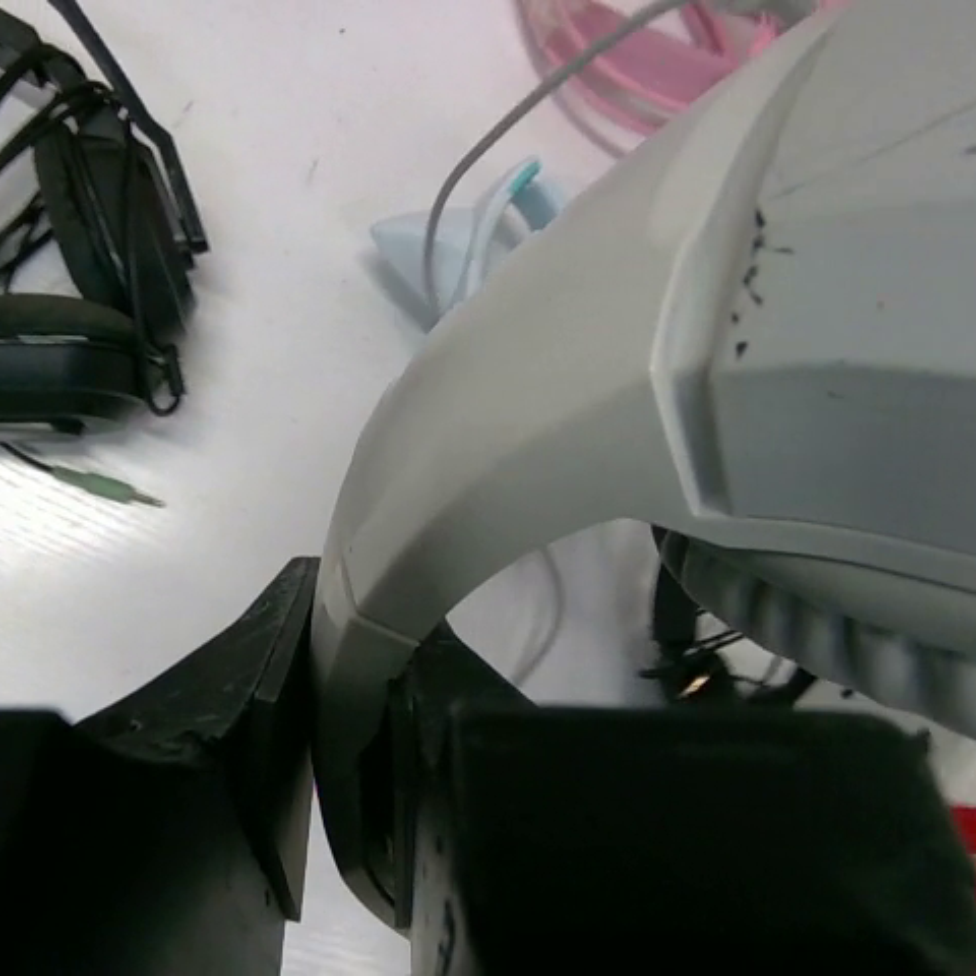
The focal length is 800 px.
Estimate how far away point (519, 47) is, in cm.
43.6
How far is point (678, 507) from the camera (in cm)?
6.8
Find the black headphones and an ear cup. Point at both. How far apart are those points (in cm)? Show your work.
Black headphones: pixel (7, 367), depth ≈ 27.6 cm
Ear cup: pixel (92, 192), depth ≈ 29.0 cm
Gap in the image plane ≈ 7.1 cm
Depth gap = 29.0 − 27.6 = 1.4 cm
Distance = √(gap in the image plane² + depth gap²) = √(7.1² + 1.4²) = 7.2 cm
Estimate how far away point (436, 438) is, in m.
0.081
